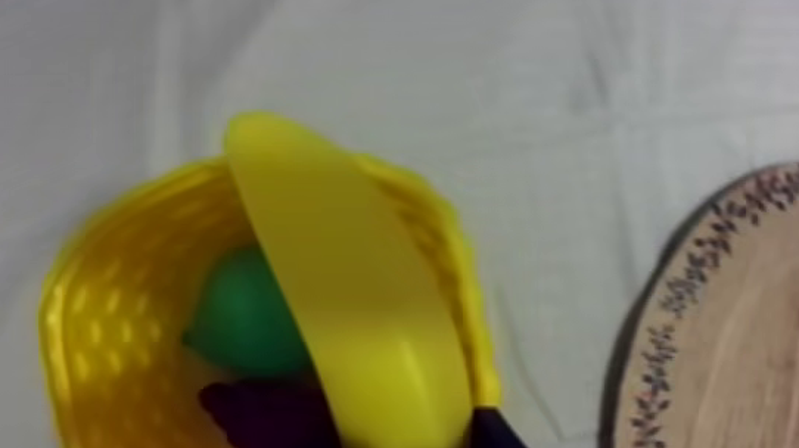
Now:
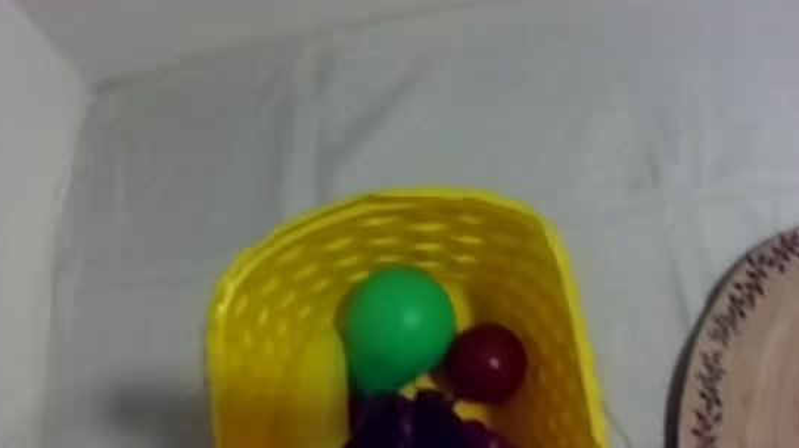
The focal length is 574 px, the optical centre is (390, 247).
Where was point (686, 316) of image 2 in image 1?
[633, 273]
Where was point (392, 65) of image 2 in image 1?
out of view
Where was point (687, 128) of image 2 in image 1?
[646, 29]
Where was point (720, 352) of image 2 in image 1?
[671, 326]
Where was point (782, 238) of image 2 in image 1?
[757, 180]
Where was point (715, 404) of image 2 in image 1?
[661, 389]
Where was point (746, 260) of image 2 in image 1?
[712, 207]
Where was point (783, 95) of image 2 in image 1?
out of view
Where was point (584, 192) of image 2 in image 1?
[508, 110]
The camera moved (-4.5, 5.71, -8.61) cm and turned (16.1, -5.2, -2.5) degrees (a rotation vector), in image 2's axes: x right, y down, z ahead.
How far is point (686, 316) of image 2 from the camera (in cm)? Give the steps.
In image 1: (633, 273)
Lens distortion: too large to triangulate
Depth ≈ 36.2 cm
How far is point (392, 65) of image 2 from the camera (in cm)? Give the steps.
In image 1: out of view, so can't triangulate
Depth ≈ 48.5 cm
